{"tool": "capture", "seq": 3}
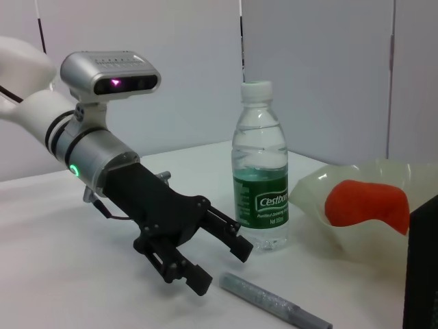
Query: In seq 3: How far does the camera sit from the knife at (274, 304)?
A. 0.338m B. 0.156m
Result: A
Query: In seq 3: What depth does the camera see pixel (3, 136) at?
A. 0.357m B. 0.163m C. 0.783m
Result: C
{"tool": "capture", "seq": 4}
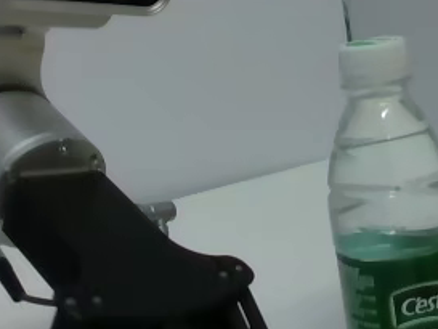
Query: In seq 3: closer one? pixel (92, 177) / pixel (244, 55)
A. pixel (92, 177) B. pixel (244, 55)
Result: A
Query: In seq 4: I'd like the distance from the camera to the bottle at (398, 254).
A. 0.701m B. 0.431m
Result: B
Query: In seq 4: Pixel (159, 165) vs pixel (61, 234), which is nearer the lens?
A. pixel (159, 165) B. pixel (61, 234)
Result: B
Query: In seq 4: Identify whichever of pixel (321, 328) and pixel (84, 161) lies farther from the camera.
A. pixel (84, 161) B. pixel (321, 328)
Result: B
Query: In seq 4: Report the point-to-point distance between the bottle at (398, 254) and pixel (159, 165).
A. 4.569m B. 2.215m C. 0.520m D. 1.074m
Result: C
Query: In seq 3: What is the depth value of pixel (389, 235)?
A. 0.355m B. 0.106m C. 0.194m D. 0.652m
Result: A
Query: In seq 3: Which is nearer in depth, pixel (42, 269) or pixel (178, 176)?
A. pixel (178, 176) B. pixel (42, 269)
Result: B
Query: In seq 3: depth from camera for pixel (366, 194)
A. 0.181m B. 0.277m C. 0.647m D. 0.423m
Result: D
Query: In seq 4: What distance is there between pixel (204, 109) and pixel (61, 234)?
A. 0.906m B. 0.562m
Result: B
